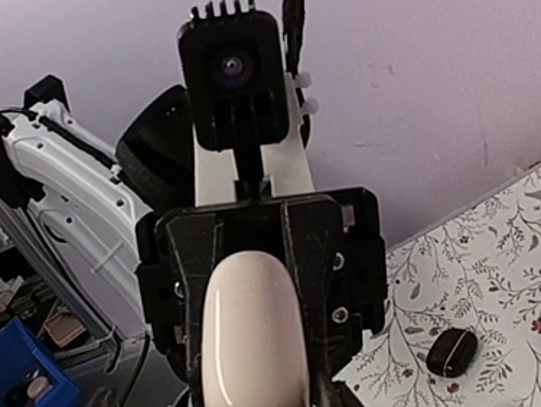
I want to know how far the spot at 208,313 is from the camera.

Somewhere near 11.0 cm.

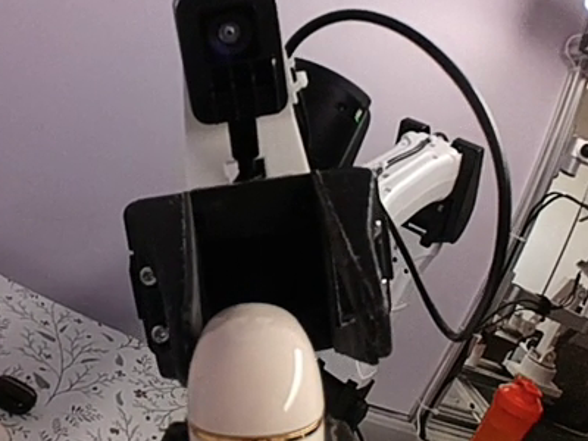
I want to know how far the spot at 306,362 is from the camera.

Somewhere near 7.7 cm.

